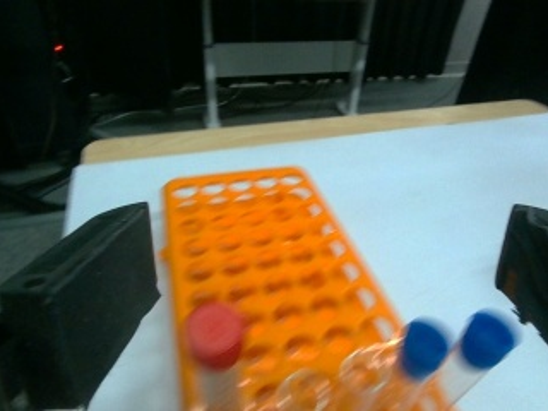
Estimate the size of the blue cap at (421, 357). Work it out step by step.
Physical size ≈ 2.1 cm
Opposite edges: (414, 379), (433, 323)
Size in pixels = √((433 - 414)² + (379 - 323)²) = 59 px
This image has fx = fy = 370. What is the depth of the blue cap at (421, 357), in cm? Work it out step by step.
Depth = focal length × physical size / size in pixels = 370 × 2.1 / 59 = 13.2 cm
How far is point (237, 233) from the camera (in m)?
0.268
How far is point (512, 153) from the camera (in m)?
0.504
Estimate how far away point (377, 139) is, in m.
0.505
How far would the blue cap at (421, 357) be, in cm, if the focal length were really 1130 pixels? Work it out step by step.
Depth = focal length × physical size / size in pixels = 1130 × 2.1 / 59 = 40.2 cm
